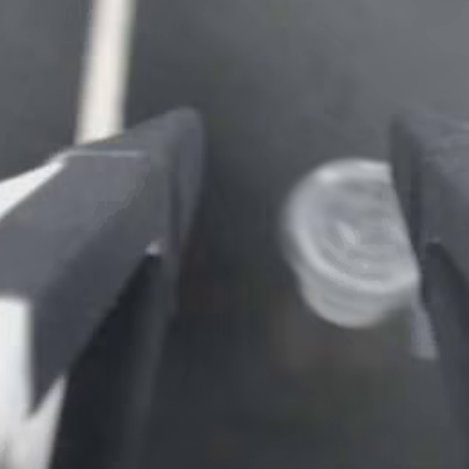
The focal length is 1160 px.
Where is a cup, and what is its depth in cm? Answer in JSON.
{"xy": [355, 239], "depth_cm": 31.5}
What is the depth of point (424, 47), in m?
0.41
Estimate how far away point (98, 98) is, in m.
0.37
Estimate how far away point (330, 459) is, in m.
0.30
